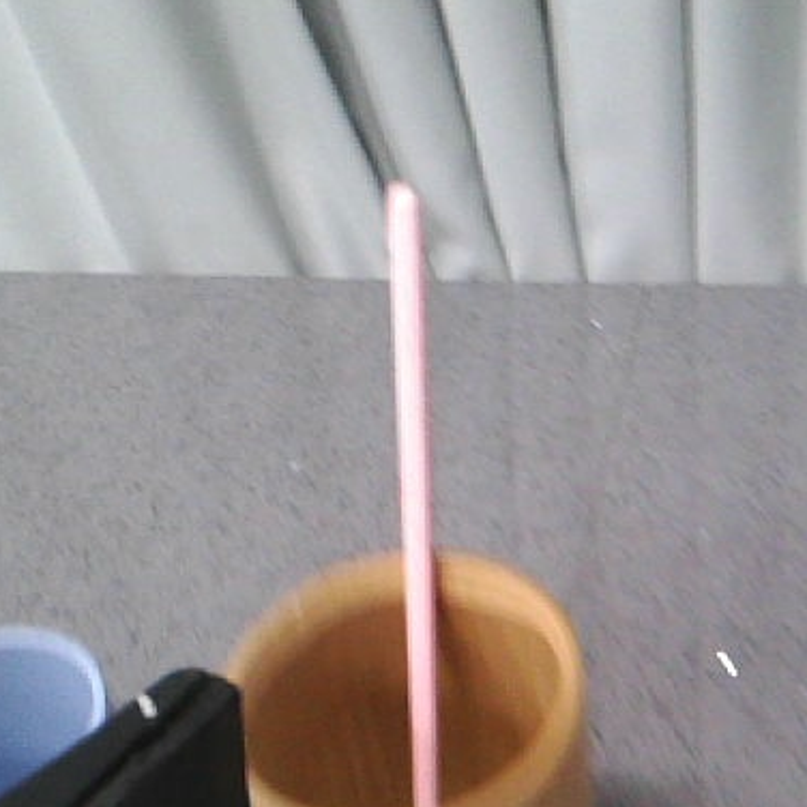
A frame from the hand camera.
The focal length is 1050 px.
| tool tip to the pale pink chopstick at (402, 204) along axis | 0.154 metres |
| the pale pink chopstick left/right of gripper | Left |
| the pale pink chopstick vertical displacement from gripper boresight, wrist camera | Up by 0.037 metres |
